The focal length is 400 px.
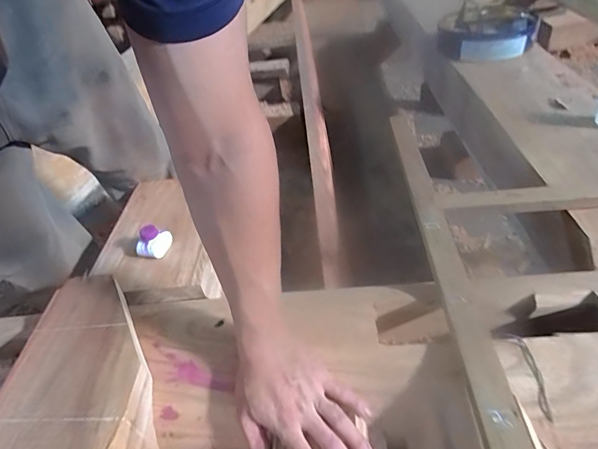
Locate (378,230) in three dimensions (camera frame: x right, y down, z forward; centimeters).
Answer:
(26.0, 2.1, 129.2)

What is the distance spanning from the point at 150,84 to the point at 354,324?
379 millimetres

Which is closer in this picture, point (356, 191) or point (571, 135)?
point (571, 135)

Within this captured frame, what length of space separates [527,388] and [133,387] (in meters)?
0.451

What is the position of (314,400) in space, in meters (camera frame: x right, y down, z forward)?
(0.017, 0.196, 0.440)

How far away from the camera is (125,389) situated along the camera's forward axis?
0.451 meters

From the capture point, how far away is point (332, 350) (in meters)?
0.492

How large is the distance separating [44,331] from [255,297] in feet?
1.079

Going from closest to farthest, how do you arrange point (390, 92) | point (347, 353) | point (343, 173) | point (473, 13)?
point (347, 353), point (473, 13), point (343, 173), point (390, 92)

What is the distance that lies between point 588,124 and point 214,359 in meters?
0.840

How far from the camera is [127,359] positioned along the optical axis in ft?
1.567

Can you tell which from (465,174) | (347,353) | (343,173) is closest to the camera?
(347,353)

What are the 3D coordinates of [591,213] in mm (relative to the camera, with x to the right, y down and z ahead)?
(442, -16, 597)

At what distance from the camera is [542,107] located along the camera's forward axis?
2.917 ft

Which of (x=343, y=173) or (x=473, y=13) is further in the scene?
(x=343, y=173)

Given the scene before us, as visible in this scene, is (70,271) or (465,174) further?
(465,174)

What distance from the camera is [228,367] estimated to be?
493 millimetres

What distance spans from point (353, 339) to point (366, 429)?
10.1 centimetres

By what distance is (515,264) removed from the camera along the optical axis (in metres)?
1.029

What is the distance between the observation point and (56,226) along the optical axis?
734 millimetres

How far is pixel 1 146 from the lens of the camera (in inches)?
23.12

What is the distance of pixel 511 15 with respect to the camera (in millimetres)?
1151

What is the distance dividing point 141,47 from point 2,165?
0.518 m
